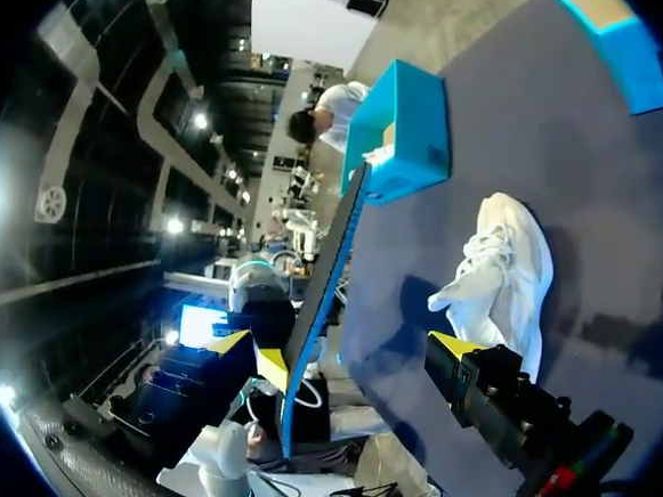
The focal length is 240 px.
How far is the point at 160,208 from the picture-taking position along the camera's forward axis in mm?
5301

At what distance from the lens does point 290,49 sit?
170.82 inches

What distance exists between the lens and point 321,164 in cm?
633.7

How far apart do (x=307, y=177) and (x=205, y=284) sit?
421.0 centimetres

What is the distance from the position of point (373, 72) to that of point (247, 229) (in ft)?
19.243

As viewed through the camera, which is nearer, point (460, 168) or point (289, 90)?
point (460, 168)

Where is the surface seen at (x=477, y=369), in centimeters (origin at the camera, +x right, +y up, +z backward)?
(4.9, -4.1, -6.3)

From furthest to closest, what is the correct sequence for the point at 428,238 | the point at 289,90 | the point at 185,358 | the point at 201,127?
the point at 201,127, the point at 289,90, the point at 428,238, the point at 185,358

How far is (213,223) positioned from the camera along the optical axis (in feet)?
23.440

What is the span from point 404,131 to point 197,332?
1948 mm

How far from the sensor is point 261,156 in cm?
735.5

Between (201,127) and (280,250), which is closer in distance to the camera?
(280,250)

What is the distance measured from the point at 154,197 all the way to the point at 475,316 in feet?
22.844

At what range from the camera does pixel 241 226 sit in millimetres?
7421

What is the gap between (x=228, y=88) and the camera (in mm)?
5890

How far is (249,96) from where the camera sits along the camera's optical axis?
620.2 cm

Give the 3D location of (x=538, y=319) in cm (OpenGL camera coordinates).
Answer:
(26.3, -9.2, -21.3)
